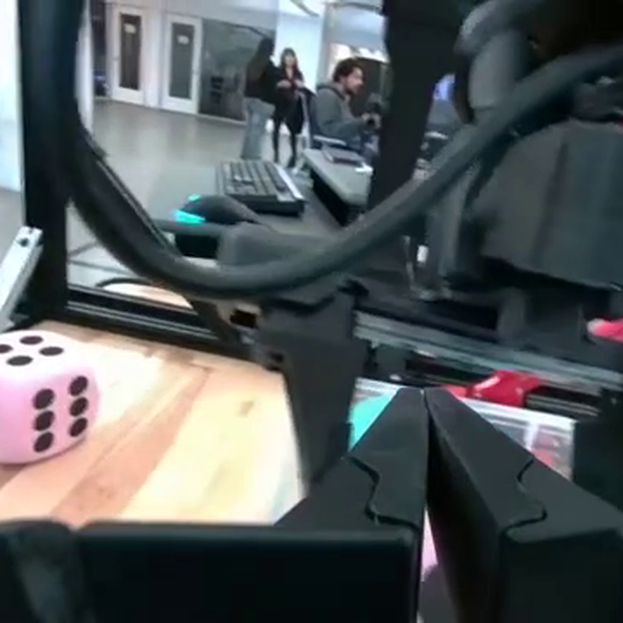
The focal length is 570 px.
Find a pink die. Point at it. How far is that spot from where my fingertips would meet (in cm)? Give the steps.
Where the fingertips would meet: at (425, 409), depth ≈ 10.9 cm
Pink die: at (25, 390), depth ≈ 40.0 cm
Forward = object depth - fingertip depth = 40.0 - 10.9 = 29.1 cm
Right of the fingertips ≈ -25.7 cm
Down from the fingertips ≈ 3.6 cm
Straight-line distance = sqrt(forward^2 + right^2 + down^2) = sqrt(29.1^2 + (-25.7)^2 + 3.6^2) = 39.0 cm
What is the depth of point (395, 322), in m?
0.17
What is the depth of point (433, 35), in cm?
48.0
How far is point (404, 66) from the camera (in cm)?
49.3
